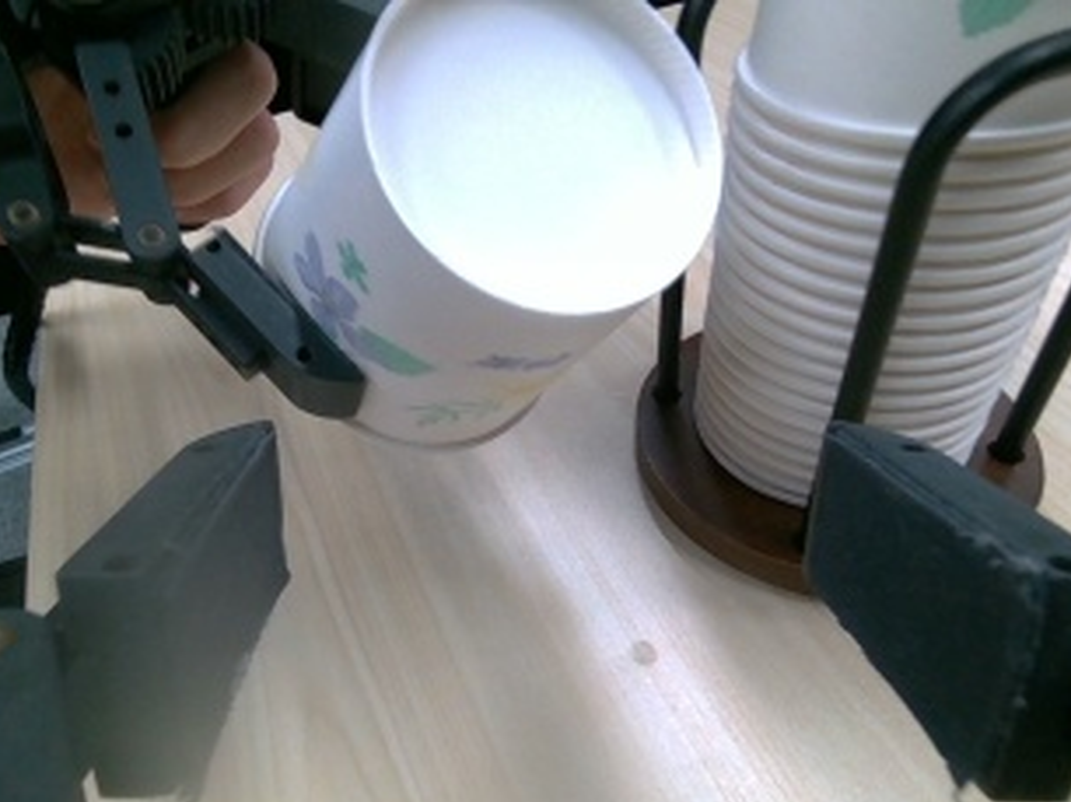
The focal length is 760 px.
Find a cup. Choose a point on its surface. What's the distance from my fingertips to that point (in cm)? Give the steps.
Where the fingertips would meet: at (538, 463), depth: about 11.2 cm
Cup: at (491, 211), depth: about 10.3 cm
Ahead = object depth - fingertip depth = 10.3 - 11.2 = -0.9 cm
Right of the fingertips: about -0.7 cm
Down from the fingertips: about -3.5 cm
Total distance = sqrt(ahead^2 + right^2 + down^2) = sqrt((-0.9)^2 + (-0.7)^2 + (-3.5)^2) = 3.7 cm
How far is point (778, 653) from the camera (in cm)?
18.2
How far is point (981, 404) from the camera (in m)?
0.17
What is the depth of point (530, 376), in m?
0.12
